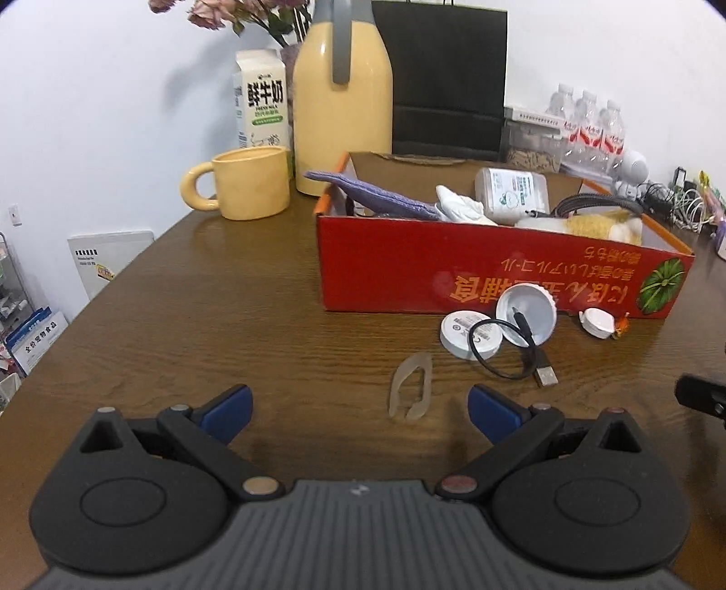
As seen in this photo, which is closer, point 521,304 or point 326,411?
point 326,411

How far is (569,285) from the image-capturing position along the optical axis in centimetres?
21.2

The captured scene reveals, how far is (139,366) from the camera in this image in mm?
189

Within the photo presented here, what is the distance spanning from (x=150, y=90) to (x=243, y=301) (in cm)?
71.8

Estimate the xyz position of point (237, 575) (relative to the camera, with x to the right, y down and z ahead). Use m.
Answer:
(-0.018, 0.039, 0.035)

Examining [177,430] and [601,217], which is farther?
[601,217]

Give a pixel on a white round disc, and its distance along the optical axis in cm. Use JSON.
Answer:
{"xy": [458, 342], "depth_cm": 20.0}

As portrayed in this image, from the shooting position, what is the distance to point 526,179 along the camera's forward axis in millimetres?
348

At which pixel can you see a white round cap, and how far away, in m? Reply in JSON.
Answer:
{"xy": [527, 313], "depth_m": 0.205}

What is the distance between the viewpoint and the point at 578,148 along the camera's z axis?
529 millimetres

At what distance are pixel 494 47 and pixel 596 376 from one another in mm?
516

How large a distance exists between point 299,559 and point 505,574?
1.22 inches

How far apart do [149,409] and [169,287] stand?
0.453 feet

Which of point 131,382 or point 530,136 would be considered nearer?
point 131,382

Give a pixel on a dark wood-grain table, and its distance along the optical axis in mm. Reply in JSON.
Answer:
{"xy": [191, 291], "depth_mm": 263}

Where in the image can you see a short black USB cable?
(522, 350)

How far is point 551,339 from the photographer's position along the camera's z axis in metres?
0.212

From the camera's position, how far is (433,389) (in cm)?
18.0

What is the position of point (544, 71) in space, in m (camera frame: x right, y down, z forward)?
(0.374, -0.473, 0.493)

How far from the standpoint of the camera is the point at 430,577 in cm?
3.6

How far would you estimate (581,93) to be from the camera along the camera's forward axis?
502 mm
